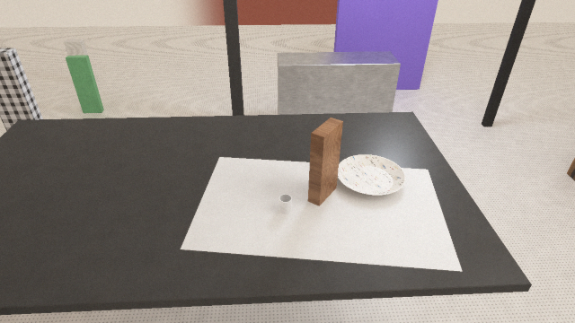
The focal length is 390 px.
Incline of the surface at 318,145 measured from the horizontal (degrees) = 89
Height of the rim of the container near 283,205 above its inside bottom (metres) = 0.038
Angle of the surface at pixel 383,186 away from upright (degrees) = 89
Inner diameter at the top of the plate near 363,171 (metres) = 0.209
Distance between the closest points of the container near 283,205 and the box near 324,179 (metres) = 0.057
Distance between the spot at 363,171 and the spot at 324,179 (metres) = 0.222
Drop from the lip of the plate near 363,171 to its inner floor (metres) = 0.022
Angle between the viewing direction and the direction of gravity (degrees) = 55
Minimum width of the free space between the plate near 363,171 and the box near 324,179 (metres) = 0.012
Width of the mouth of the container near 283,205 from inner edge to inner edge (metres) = 0.033
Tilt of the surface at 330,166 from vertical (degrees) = 0
